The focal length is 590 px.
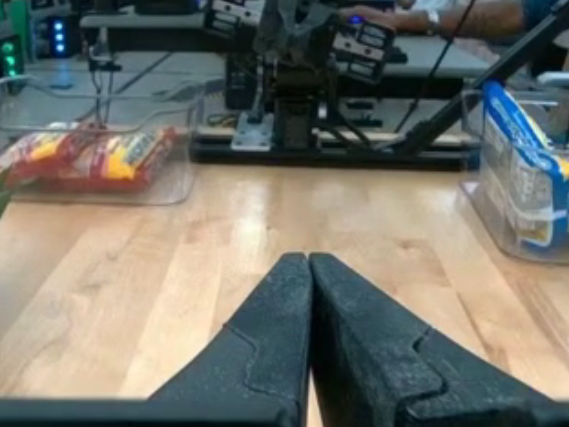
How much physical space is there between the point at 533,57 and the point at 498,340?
43.5 cm

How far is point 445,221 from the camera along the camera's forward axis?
0.61m

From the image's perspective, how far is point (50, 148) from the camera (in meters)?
0.62

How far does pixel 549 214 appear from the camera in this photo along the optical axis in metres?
0.52

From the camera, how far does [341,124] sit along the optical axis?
809 millimetres

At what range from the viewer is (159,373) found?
372 mm

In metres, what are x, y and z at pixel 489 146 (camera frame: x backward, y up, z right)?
(-0.590, 0.066, 0.201)

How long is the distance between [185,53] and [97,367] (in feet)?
2.96

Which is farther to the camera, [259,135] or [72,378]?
[259,135]

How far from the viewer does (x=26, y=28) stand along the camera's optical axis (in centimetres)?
469.4

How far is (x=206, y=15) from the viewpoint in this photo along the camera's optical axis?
0.58 m

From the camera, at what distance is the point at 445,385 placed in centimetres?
6.2

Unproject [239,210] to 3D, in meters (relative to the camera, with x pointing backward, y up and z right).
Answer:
(-0.620, 0.003, -0.048)

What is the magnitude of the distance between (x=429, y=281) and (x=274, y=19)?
27.4 centimetres

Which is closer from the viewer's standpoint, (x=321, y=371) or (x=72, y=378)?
(x=321, y=371)

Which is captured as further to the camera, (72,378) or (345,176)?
(345,176)

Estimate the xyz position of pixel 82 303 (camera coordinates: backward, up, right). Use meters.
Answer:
(-0.443, -0.068, -0.153)

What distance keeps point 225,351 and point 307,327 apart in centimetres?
1.6

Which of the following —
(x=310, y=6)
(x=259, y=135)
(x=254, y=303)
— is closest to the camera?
(x=254, y=303)

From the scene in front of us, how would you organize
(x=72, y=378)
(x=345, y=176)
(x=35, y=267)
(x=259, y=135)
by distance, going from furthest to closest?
1. (x=259, y=135)
2. (x=345, y=176)
3. (x=35, y=267)
4. (x=72, y=378)

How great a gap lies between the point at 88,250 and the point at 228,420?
51.7cm

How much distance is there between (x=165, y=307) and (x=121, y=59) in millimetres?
866

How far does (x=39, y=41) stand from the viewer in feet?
15.79
